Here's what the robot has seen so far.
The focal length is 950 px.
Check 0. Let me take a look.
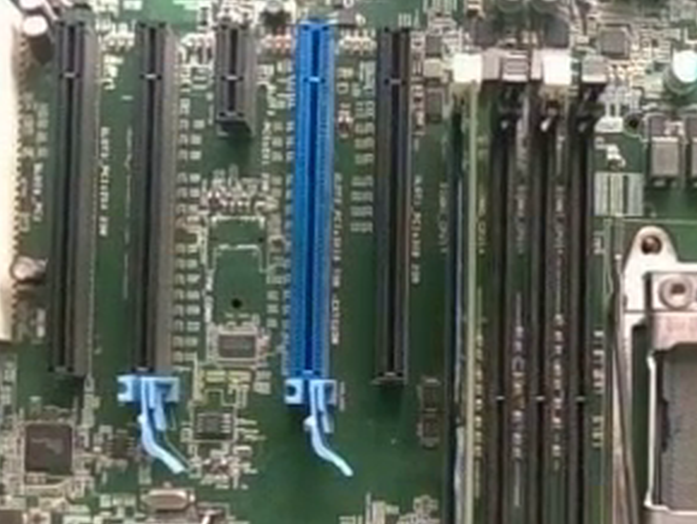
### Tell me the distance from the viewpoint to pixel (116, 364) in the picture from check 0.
0.252 m

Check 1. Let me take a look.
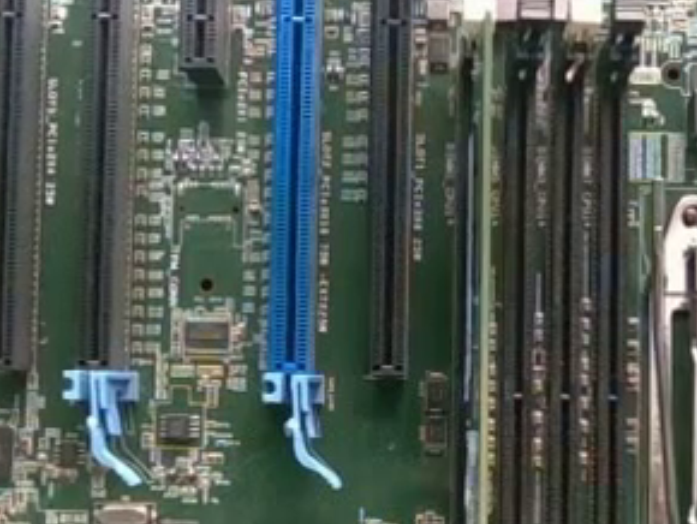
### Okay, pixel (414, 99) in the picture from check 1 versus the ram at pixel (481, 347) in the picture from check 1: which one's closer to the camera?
The ram at pixel (481, 347) in the picture from check 1

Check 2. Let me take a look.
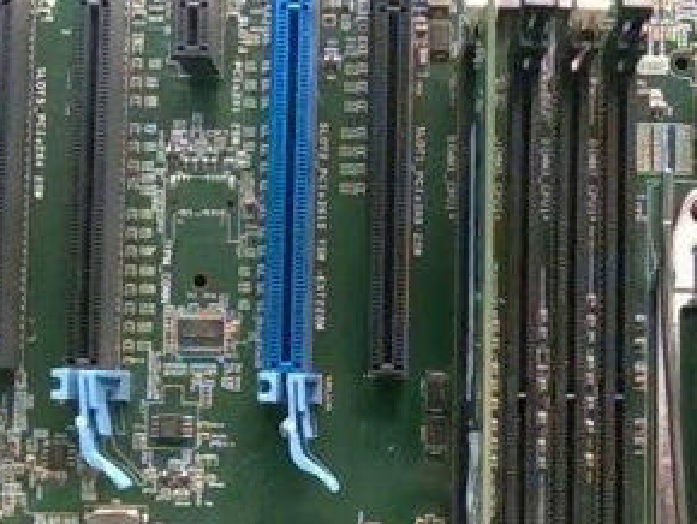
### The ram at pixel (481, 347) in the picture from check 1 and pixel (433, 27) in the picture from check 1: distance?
0.080 m

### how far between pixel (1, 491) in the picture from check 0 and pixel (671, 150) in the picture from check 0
0.196 m

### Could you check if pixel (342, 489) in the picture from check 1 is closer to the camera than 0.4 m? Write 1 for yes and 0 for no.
1

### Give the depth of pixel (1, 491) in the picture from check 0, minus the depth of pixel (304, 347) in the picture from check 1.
0.044 m

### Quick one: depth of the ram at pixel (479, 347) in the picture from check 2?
0.192 m

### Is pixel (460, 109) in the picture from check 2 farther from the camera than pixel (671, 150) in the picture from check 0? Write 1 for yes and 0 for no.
0

